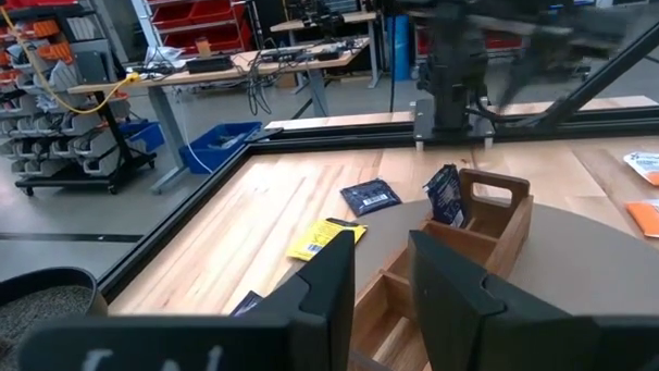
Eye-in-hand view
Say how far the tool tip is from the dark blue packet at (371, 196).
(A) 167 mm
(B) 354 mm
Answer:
(B) 354 mm
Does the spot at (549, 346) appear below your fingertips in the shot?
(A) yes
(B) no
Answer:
(A) yes
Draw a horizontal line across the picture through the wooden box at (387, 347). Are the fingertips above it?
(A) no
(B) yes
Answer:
(B) yes
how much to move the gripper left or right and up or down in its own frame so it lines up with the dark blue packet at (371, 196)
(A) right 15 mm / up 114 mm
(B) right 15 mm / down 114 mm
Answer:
(B) right 15 mm / down 114 mm
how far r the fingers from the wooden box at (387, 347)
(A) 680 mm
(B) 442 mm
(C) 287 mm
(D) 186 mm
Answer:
(D) 186 mm
